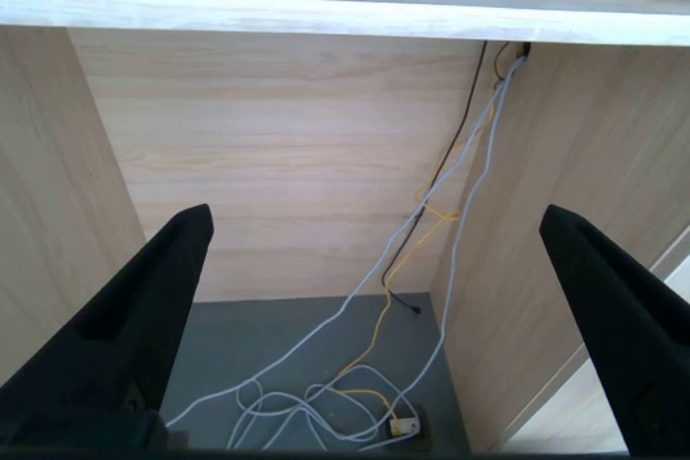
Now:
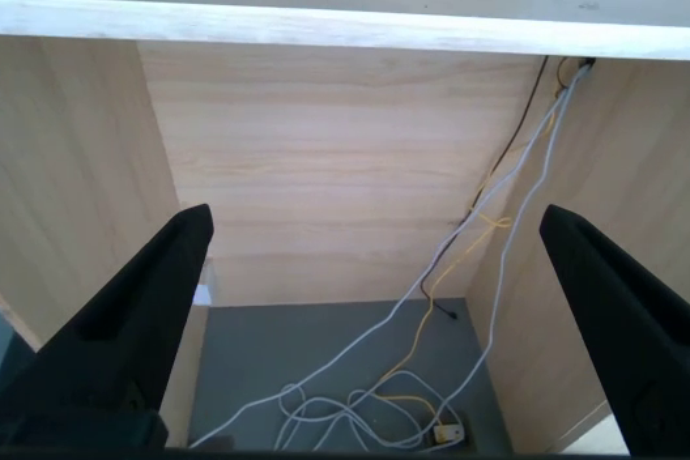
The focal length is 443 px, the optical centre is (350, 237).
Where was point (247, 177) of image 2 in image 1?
[196, 171]
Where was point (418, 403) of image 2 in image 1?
[374, 396]
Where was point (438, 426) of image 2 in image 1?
[393, 420]
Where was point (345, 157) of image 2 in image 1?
[292, 151]
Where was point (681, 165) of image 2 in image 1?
[597, 153]
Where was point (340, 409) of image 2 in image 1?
[296, 403]
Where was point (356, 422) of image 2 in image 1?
[312, 416]
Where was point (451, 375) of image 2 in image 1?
[410, 369]
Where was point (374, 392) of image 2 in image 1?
[332, 386]
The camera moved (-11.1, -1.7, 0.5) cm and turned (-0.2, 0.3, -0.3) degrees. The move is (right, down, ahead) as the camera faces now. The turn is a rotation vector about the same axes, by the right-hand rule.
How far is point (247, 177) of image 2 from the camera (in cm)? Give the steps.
In image 1: (196, 171)
Lens distortion: small
Corrected for the turn = (196, 171) rotated by (0.2, -0.3, 0.3) degrees = (194, 168)
Parallax in x = 194 − 247 = -53 px
Pixels from centre = 194 − 350 = -156 px
Depth = (focal length × move right − pixels from centre × move ahead) / parallax = (443 × (-11.1) − (-156) × 0.5) / (-53) = (-4917.3 − (-78)) / (-53) = -4839.3 / (-53) = 91.3 cm
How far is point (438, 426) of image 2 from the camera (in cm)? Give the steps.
In image 1: (393, 420)
Lens distortion: small
Corrected for the turn = (393, 420) rotated by (0.2, -0.3, 0.3) degrees = (390, 418)
Parallax in x = 390 − 438 = -48 px
Pixels from centre = 390 − 350 = 40 px
Depth = (focal length × move right − pixels from centre × move ahead) / parallax = (443 × (-11.1) − 40 × 0.5) / (-48) = (-4917.3 − 20) / (-48) = -4937.3 / (-48) = 102.9 cm
